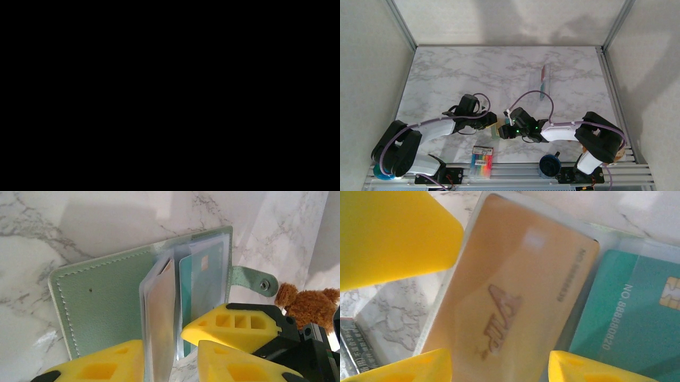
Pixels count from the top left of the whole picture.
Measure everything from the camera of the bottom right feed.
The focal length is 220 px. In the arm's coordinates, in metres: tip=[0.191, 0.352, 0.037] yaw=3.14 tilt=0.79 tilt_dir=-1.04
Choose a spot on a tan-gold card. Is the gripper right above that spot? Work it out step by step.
Tan-gold card: at (510, 324)
Going straight down, the gripper lands at: (500, 361)
Error right in the picture ≈ 0.007 m
Error up in the picture ≈ 0.015 m
Picture right, in the arm's axes = (cos(yaw), sin(yaw)) = (cos(3.14), sin(3.14)) = (-1.000, 0.002)
Picture up, in the arm's axes = (-sin(yaw), cos(yaw)) = (-0.002, -1.000)
Move = error right * picture right + error up * picture up = 0.007 * (-1.000, 0.002) + 0.015 * (-0.002, -1.000) = (-0.007, -0.015) m
New position = tip + move = (0.191, 0.352) + (-0.007, -0.015) = (0.184, 0.337) m
Length of the move = sqrt((-0.007)^2 + (-0.015)^2) = 0.017 m
Lined up (within 0.02 m)? 0.017 < 0.02, so yes
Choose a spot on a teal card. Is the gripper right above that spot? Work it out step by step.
Teal card: at (635, 318)
Going straight down, the gripper lands at: (500, 361)
Error right in the picture ≈ 0.051 m
Error up in the picture ≈ 0.017 m
Picture right, in the arm's axes = (cos(yaw), sin(yaw)) = (cos(3.14), sin(3.14)) = (-1.000, 0.002)
Picture up, in the arm's axes = (-sin(yaw), cos(yaw)) = (-0.002, -1.000)
Move = error right * picture right + error up * picture up = 0.051 * (-1.000, 0.002) + 0.017 * (-0.002, -1.000) = (-0.051, -0.017) m
New position = tip + move = (0.191, 0.352) + (-0.051, -0.017) = (0.140, 0.335) m
Length of the move = sqrt((-0.051)^2 + (-0.017)^2) = 0.054 m
Lined up (within 0.02 m)? 0.054 >= 0.02, so no
